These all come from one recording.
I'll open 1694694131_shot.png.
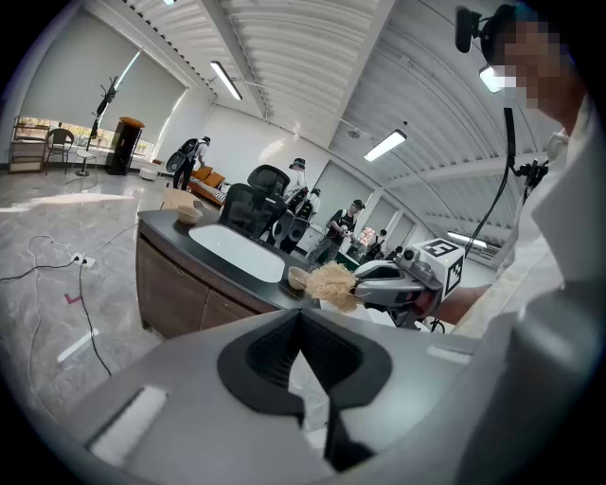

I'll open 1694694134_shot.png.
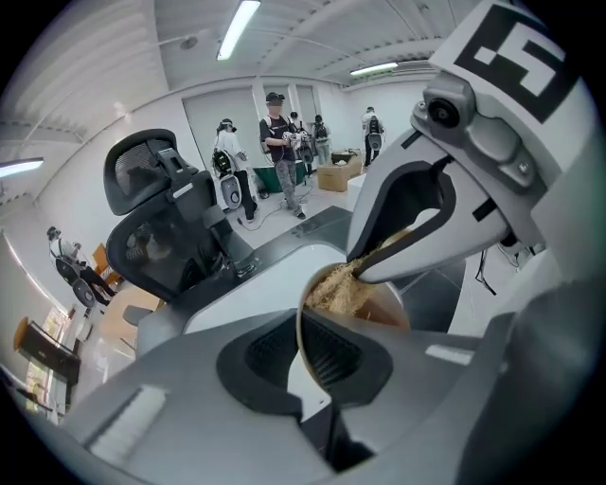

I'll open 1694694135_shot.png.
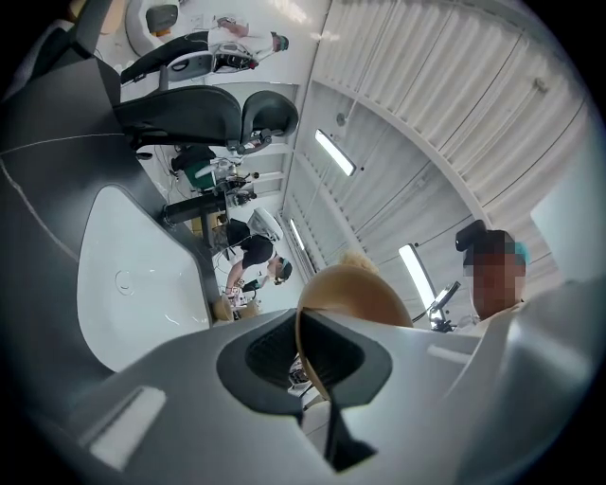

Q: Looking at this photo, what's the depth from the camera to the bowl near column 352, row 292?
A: The bowl near column 352, row 292 has a depth from the camera of 14cm.
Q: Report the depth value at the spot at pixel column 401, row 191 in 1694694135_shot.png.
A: In camera coordinates, the spot at pixel column 401, row 191 in 1694694135_shot.png has a depth of 161cm.
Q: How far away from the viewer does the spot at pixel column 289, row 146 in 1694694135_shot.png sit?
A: The range from the camera to the spot at pixel column 289, row 146 in 1694694135_shot.png is 372cm.
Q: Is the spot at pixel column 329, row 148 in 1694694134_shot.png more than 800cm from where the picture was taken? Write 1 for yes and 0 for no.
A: 0
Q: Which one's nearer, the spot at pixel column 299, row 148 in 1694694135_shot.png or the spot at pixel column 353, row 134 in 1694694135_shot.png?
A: Out of the spot at pixel column 299, row 148 in 1694694135_shot.png and the spot at pixel column 353, row 134 in 1694694135_shot.png, closest to the camera is the spot at pixel column 353, row 134 in 1694694135_shot.png.
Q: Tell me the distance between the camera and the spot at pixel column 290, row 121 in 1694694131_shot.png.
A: Along the camera's viewing axis, the spot at pixel column 290, row 121 in 1694694131_shot.png is 309cm out.
